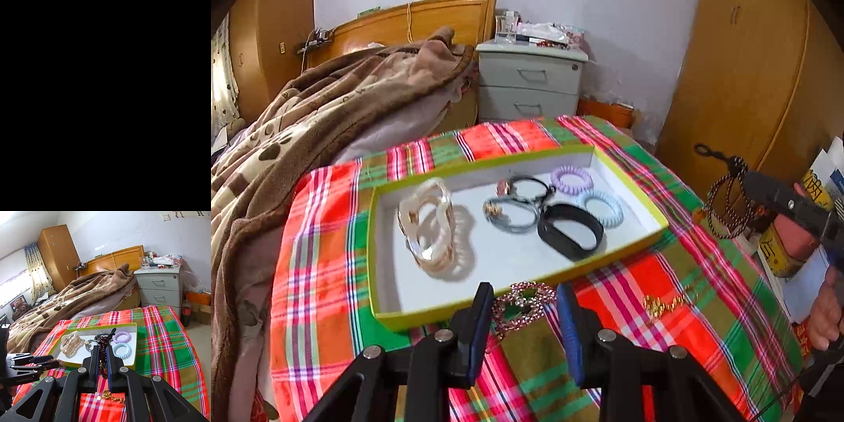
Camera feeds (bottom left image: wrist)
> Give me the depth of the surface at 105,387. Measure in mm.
The surface at 105,387 sits about 200 millimetres away.
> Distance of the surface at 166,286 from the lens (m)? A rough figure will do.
About 0.73 metres from the camera.
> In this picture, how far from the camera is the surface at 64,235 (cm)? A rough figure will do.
Close to 167 centimetres.
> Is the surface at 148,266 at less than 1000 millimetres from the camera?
yes
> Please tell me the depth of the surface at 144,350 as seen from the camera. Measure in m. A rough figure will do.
It's roughly 0.26 metres from the lens.
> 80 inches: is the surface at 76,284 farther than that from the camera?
no
